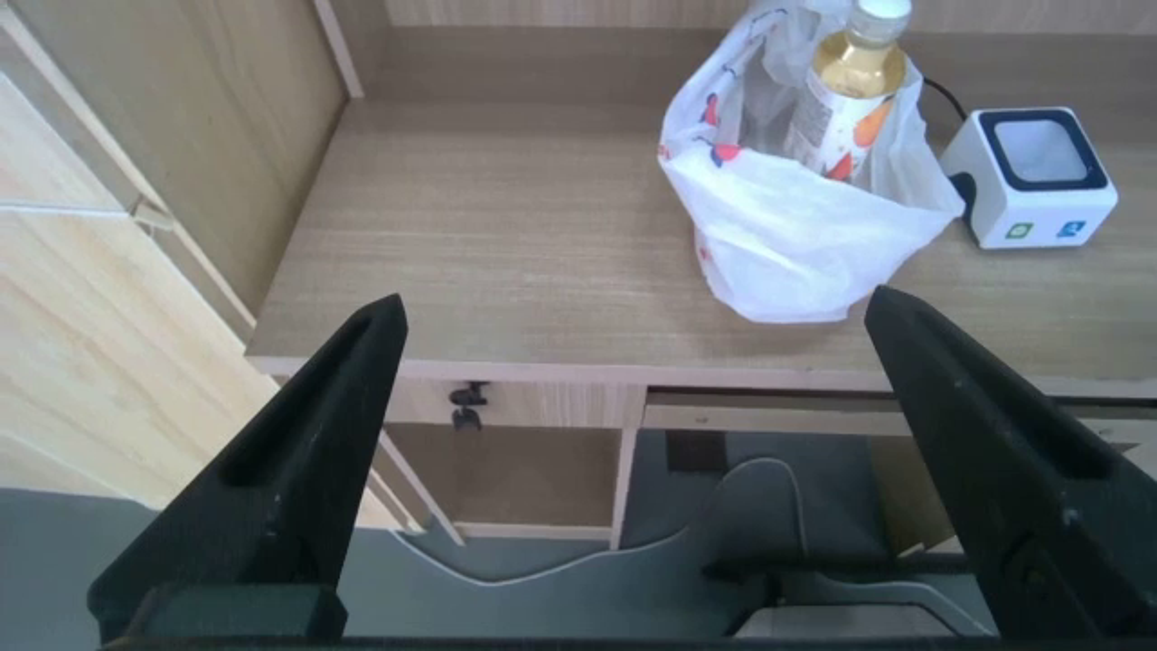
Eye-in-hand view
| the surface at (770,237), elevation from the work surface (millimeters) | 81 |
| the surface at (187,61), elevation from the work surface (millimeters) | 148 |
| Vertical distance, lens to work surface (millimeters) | 396 |
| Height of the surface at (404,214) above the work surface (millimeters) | 0 |
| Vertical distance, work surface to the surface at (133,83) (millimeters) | 165 |
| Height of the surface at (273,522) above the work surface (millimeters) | 318 |
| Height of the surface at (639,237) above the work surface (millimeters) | 0 |
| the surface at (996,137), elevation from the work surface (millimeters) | 64 |
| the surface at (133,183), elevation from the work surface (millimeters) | 119 |
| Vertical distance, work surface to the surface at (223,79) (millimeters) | 118 |
